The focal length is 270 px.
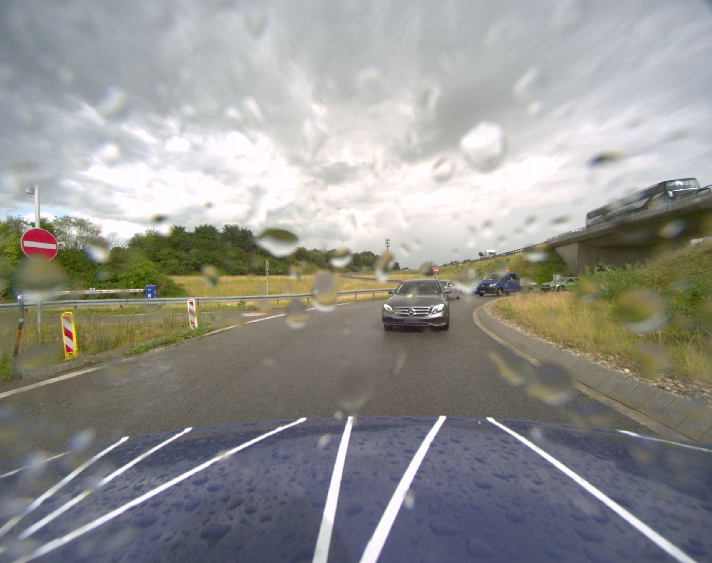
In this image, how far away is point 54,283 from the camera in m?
22.7

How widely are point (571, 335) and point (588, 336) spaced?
0.33 meters

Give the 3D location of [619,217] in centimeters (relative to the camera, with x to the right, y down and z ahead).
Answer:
(2757, -664, 2885)

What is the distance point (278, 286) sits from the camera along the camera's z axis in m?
46.9

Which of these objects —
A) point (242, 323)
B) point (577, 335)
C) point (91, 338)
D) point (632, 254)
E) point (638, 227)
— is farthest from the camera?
point (632, 254)

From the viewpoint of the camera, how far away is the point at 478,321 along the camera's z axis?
967cm

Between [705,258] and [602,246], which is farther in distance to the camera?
[602,246]

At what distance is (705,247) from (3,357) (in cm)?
2170

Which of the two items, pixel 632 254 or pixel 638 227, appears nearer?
pixel 638 227

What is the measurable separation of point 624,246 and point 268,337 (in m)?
46.9

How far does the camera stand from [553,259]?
136ft

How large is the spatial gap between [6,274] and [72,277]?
376 centimetres

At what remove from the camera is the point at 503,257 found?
65.8 m

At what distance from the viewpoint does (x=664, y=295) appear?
998 centimetres

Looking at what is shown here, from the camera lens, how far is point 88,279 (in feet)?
76.8

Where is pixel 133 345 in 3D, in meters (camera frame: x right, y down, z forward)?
(-5.10, 1.46, 6.10)

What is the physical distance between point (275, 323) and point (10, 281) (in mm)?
25074

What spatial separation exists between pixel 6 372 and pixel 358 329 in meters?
7.45

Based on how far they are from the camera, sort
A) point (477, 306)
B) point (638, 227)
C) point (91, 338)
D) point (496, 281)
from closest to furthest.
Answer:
point (91, 338), point (477, 306), point (496, 281), point (638, 227)

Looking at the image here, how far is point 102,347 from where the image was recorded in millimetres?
6158

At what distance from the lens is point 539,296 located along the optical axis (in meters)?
17.2

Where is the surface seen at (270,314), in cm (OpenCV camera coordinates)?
(-427, 164, 1341)
